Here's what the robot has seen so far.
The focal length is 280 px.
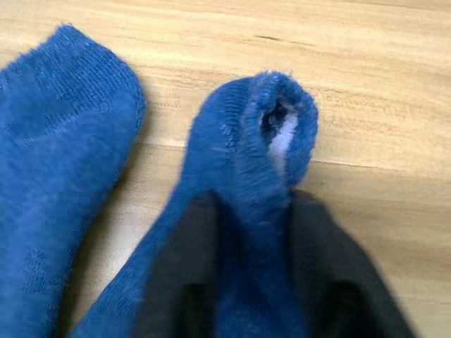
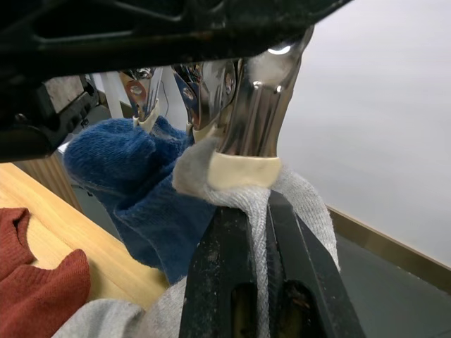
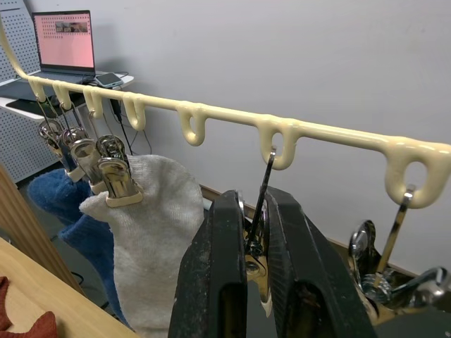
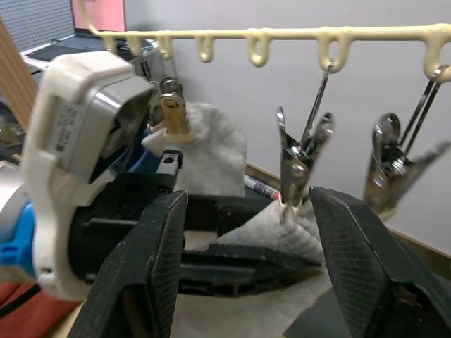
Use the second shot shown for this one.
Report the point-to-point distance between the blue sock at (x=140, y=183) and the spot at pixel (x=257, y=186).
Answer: 89 millimeters.
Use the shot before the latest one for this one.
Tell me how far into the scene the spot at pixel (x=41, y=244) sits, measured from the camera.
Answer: 562 millimeters.
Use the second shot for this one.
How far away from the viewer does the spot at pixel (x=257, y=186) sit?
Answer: 80 millimeters.
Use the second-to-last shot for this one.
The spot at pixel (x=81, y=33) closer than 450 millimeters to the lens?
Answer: No.
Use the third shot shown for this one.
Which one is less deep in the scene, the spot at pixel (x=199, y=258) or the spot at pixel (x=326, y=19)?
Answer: The spot at pixel (x=199, y=258).
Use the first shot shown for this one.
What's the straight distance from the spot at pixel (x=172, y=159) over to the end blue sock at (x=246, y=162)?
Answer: 45 millimeters.
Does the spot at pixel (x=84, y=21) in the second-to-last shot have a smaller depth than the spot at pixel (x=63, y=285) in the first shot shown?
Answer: No.
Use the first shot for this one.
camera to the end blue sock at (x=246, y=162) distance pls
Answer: 85 millimeters.
